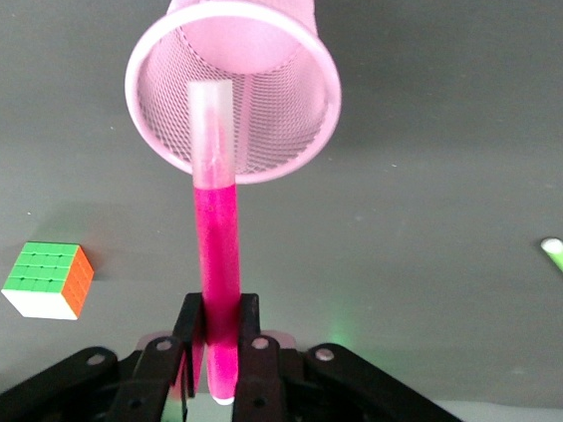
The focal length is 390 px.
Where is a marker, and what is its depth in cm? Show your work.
Position in the image: (220, 252)
Edge pixels: (199, 243), (238, 241)
Size in pixels = sqrt((238 - 199)^2 + (243 - 241)^2) = 39 px
Real size: about 1.4 cm
Depth = focal length * real size / size in pixels = 390 * 1.4 / 39 = 14.0 cm
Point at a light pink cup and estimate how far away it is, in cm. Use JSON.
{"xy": [254, 3], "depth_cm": 12.7}
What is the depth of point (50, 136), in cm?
30.1
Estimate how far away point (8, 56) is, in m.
0.251
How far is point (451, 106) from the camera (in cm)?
26.5
